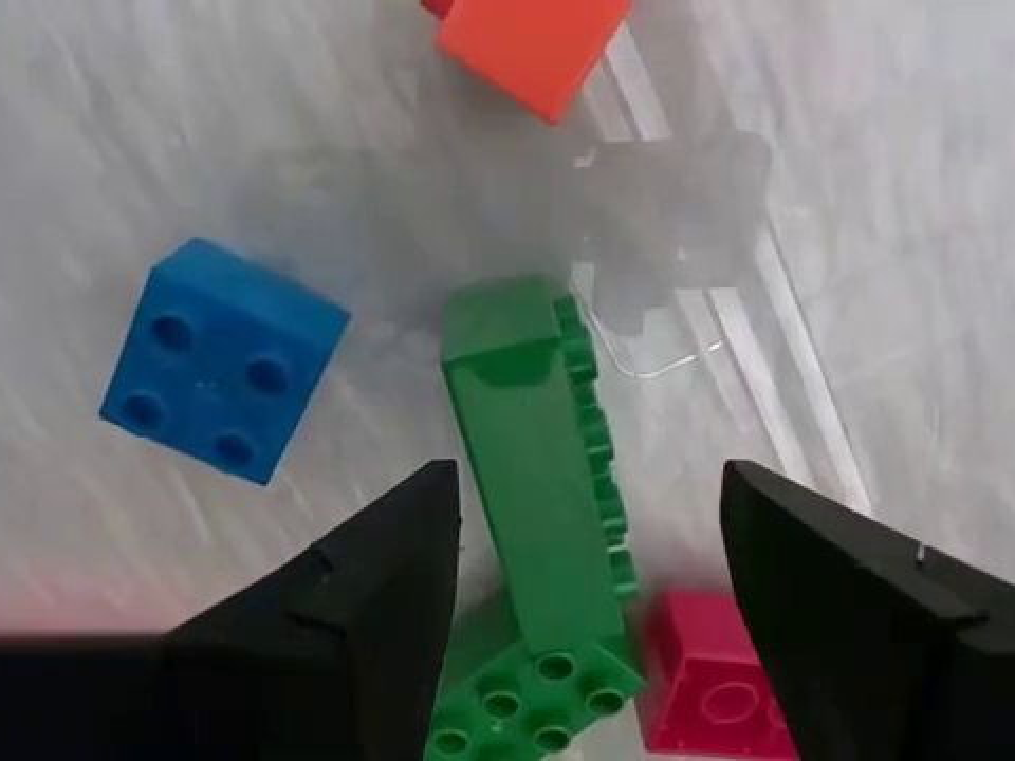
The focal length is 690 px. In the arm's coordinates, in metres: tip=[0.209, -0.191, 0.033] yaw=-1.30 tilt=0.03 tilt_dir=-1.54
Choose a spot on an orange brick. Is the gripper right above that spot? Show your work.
Orange brick: at (533, 49)
Spot straight below the gripper: (577, 473)
Error right in the picture ≈ -0.009 m
Error up in the picture ≈ 0.065 m
Picture right, in the arm's axes = (cos(yaw), sin(yaw)) = (cos(-1.30), sin(-1.30)) = (0.267, -0.964)
Picture up, in the arm's axes = (-sin(yaw), cos(yaw)) = (0.964, 0.267)
Move = error right · picture right + error up · picture up = -0.009 · (0.267, -0.964) + 0.065 · (0.964, 0.267) = (0.060, 0.026) m
Target = tip + move = (0.209, -0.191) + (0.060, 0.026) = (0.269, -0.165) m
Distance to move = √(0.060² + 0.026²) = 0.065 m
Lined up (within 0.02 m)? 0.065 ≥ 0.02, so no
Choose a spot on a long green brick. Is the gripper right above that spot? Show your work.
Long green brick: at (538, 508)
Spot straight below the gripper: (577, 473)
Error right in the picture ≈ -0.007 m
Error up in the picture ≈ -0.007 m
Picture right, in the arm's axes = (cos(yaw), sin(yaw)) = (cos(-1.30), sin(-1.30)) = (0.267, -0.964)
Picture up, in the arm's axes = (-sin(yaw), cos(yaw)) = (0.964, 0.267)
Move = error right · picture right + error up · picture up = -0.007 · (0.267, -0.964) + (-0.007) · (0.964, 0.267) = (-0.009, 0.005) m
Target = tip + move = (0.209, -0.191) + (-0.009, 0.005) = (0.200, -0.186) m
Distance to move = √((-0.009)² + 0.005²) = 0.010 m
Lined up (within 0.02 m)? 0.010 < 0.02, so yes
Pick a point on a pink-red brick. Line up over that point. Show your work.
Pink-red brick: at (707, 677)
Spot straight below the gripper: (577, 473)
Error right in the picture ≈ 0.032 m
Error up in the picture ≈ -0.060 m
Picture right, in the arm's axes = (cos(yaw), sin(yaw)) = (cos(-1.30), sin(-1.30)) = (0.267, -0.964)
Picture up, in the arm's axes = (-sin(yaw), cos(yaw)) = (0.964, 0.267)
Move = error right · picture right + error up · picture up = 0.032 · (0.267, -0.964) + (-0.060) · (0.964, 0.267) = (-0.049, -0.047) m
Target = tip + move = (0.209, -0.191) + (-0.049, -0.047) = (0.160, -0.238) m
Distance to move = √((-0.049)² + (-0.047)²) = 0.068 m
Lined up before the move (within 0.02 m)? 0.068 ≥ 0.02, so no
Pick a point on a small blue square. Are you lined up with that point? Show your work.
Small blue square: at (225, 362)
Spot straight below the gripper: (577, 473)
Error right in the picture ≈ -0.061 m
Error up in the picture ≈ 0.016 m
Picture right, in the arm's axes = (cos(yaw), sin(yaw)) = (cos(-1.30), sin(-1.30)) = (0.267, -0.964)
Picture up, in the arm's axes = (-sin(yaw), cos(yaw)) = (0.964, 0.267)
Move = error right · picture right + error up · picture up = -0.061 · (0.267, -0.964) + 0.016 · (0.964, 0.267) = (-0.001, 0.063) m
Target = tip + move = (0.209, -0.191) + (-0.001, 0.063) = (0.208, -0.128) m
Distance to move = √((-0.001)² + 0.063²) = 0.063 m
Lined up (within 0.02 m)? 0.063 ≥ 0.02, so no
